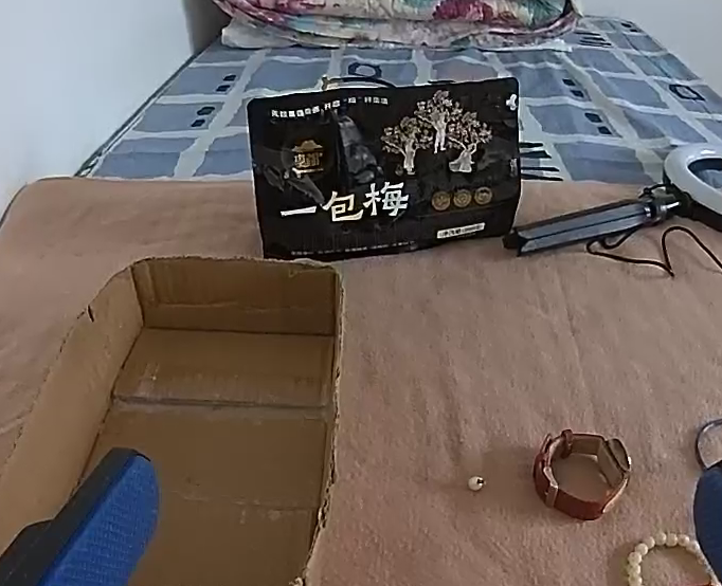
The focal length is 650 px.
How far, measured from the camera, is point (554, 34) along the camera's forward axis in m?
1.173

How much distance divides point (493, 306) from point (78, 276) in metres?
0.368

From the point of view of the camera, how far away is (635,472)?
37.8 centimetres

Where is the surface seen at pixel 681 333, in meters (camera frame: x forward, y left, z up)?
(0.485, -0.258, -0.035)

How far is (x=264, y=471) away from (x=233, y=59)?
945 millimetres

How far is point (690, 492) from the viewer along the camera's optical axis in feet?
1.182

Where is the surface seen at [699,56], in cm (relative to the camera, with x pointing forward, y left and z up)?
(159.1, -95.1, 67.4)

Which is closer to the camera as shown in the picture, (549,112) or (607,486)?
(607,486)

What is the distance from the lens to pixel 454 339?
1.612ft

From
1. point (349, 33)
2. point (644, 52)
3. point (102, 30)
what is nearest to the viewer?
point (102, 30)

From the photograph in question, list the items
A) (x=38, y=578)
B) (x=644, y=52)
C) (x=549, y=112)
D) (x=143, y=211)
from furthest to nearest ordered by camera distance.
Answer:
1. (x=644, y=52)
2. (x=549, y=112)
3. (x=143, y=211)
4. (x=38, y=578)

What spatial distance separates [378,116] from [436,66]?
623 mm

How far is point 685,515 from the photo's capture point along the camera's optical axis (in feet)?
1.137

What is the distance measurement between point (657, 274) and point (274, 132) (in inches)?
14.25

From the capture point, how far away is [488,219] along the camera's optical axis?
1.928 feet

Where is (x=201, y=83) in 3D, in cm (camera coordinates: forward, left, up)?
(103.9, 27.2, 35.0)

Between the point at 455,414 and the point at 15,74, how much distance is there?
1.919 ft

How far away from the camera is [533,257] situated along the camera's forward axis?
22.78 inches

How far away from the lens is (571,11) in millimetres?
1141

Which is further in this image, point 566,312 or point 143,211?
point 143,211

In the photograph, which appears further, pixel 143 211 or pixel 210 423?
pixel 143 211

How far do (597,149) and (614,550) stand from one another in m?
0.596

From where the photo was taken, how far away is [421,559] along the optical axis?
1.109 feet
